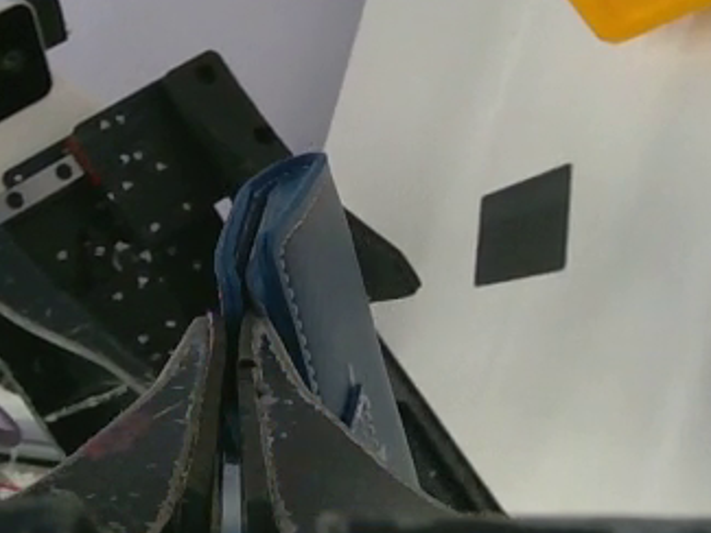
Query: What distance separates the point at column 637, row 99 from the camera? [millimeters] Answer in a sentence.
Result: In this image, the depth of the point at column 637, row 99 is roughly 388mm.
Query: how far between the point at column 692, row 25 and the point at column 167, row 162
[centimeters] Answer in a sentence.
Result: The actual distance between the point at column 692, row 25 and the point at column 167, row 162 is close to 22.3cm.
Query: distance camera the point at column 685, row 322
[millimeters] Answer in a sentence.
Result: In this image, the depth of the point at column 685, row 322 is roughly 339mm.
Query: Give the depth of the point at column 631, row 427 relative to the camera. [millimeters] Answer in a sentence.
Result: The point at column 631, row 427 is at a depth of 358mm.
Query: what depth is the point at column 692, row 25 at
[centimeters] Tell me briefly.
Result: The point at column 692, row 25 sits 36.1cm from the camera.
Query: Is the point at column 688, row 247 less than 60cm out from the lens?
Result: Yes
